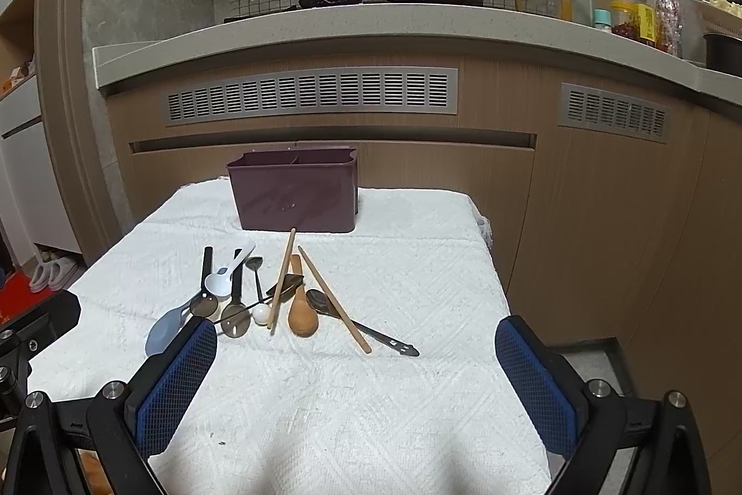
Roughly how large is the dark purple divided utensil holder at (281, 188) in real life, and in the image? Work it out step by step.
Actual size ~ 18.3 cm
Edge pixels: (232, 189), (357, 189)
Size in the image = 357 - 232 = 125 px
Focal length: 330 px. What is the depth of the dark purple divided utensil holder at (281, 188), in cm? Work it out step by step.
Depth = focal length * actual size / size in the image = 330 * 18.3 / 125 = 48.3 cm
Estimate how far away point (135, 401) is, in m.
0.060
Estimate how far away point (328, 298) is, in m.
0.351
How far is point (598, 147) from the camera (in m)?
0.495
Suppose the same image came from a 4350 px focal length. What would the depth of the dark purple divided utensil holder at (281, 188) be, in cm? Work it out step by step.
Depth = focal length * actual size / size in the image = 4350 * 18.3 / 125 = 636.8 cm
